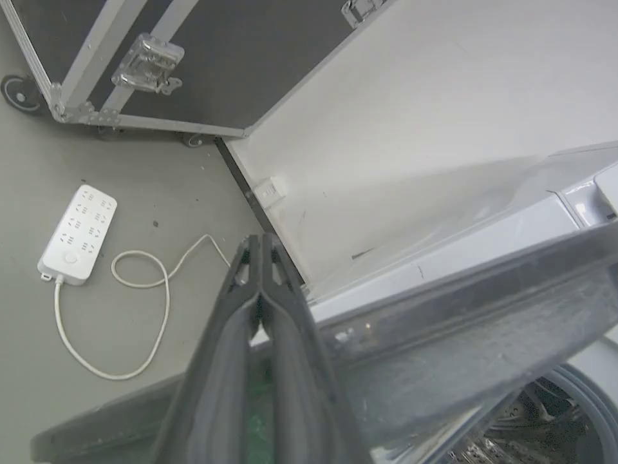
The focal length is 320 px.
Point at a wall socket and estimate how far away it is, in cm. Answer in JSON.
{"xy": [73, 249], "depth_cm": 65.8}
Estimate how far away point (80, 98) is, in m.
0.681
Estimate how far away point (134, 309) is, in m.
0.713
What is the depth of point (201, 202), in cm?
109.0
